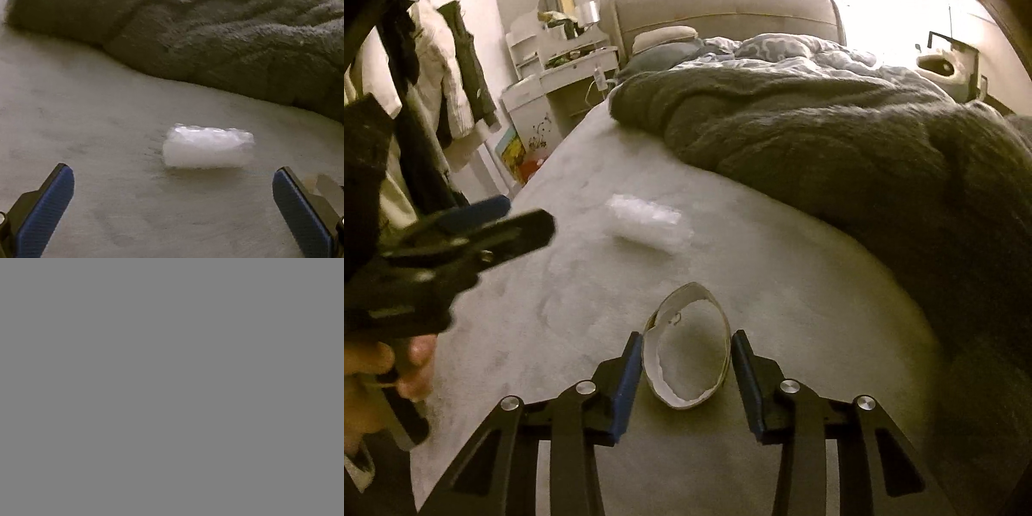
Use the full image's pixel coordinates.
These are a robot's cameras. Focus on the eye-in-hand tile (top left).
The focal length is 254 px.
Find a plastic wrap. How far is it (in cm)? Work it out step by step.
Pixel: (208, 147)
Endpoints: (206, 169), (209, 127)
Apparent size = √((209 - 206)² + (169 - 127)²) = 42 px
Real size ≈ 3.1 cm
Distance = focal length · real size / apparent size = 254 · 3.1 / 42 = 18.7 cm
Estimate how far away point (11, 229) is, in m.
0.063
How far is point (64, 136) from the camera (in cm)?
20.5
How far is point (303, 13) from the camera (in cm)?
33.5
